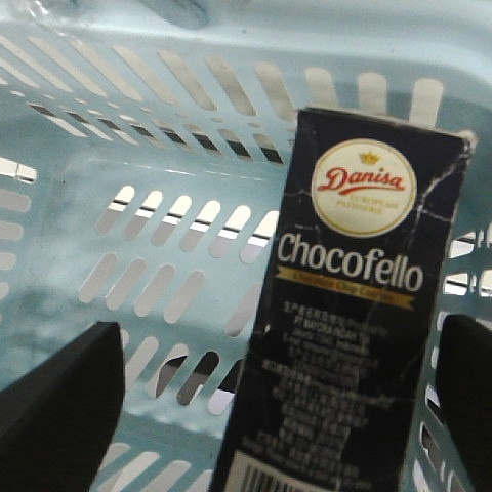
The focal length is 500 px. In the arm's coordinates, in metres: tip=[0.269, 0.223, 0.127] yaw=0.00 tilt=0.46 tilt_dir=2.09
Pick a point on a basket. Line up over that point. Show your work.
Basket: pixel (122, 132)
Going straight down, the gripper lands at: (341, 294)
Offset right in the picture ≈ -0.111 m
Offset up in the picture ≈ 0.084 m
Picture right, in the arm's axes = (cos(yaw), sin(yaw)) = (cos(0.00), sin(0.00)) = (1.000, 0.000)
Picture up, in the arm's axes = (-sin(yaw), cos(yaw)) = (0.000, 1.000)
Move = offset right · picture right + offset up · picture up = -0.111 · (1.000, 0.000) + 0.084 · (0.000, 1.000) = (-0.111, 0.084) m
Goal = tip + move = (0.269, 0.223) + (-0.111, 0.084) = (0.158, 0.307) m
Length of the move = √((-0.111)² + 0.084²) = 0.139 m
Lined up already (within 0.02 m)? 0.139 ≥ 0.02, so no
